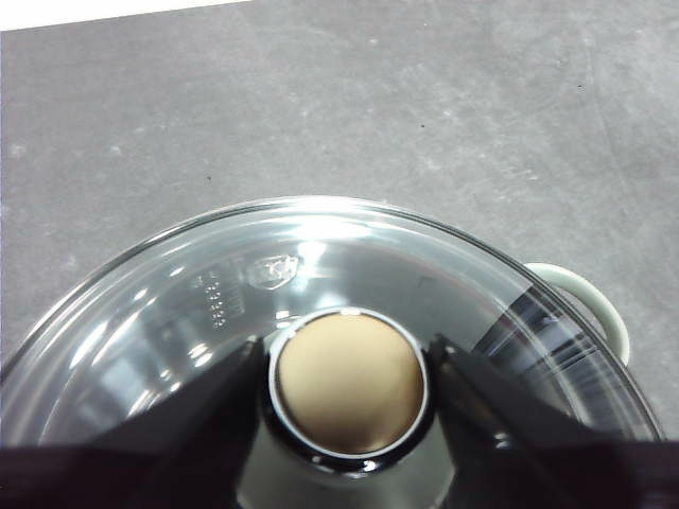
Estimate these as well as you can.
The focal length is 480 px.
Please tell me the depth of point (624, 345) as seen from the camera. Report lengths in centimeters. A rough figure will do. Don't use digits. Twenty-three centimetres
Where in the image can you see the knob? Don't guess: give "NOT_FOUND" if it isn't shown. (347, 385)
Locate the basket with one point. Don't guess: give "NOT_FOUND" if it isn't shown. NOT_FOUND
